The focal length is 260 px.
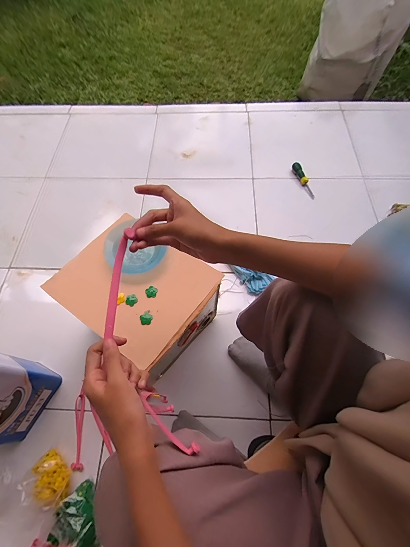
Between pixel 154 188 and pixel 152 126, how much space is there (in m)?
0.978

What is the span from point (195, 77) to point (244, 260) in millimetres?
1767

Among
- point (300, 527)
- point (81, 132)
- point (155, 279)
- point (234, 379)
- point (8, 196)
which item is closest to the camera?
point (300, 527)

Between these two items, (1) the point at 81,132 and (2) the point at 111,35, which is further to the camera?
(2) the point at 111,35

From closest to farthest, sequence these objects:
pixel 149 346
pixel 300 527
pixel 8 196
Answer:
pixel 300 527 → pixel 149 346 → pixel 8 196

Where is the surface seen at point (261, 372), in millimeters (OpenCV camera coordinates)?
(138, 248, 632)

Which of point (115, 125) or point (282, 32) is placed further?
point (282, 32)

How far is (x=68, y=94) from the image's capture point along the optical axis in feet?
5.122

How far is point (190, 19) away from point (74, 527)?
2.705 meters

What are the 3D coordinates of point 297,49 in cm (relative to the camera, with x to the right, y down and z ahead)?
(59.7, -145.0, 182.9)

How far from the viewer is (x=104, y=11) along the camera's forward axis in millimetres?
1995

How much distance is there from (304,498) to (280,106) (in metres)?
1.268

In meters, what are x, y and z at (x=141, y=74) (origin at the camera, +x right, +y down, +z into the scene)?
(-0.394, -1.206, 1.650)

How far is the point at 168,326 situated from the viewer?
47.4 cm

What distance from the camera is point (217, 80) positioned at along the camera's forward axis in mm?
1677

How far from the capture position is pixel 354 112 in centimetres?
111.6

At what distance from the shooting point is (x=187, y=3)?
2029mm

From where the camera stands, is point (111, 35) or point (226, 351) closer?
point (226, 351)

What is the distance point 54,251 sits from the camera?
836mm

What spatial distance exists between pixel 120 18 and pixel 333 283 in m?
2.579

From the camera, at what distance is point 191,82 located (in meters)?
1.654

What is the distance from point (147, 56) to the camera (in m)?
1.738

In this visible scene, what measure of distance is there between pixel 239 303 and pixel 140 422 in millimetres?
516
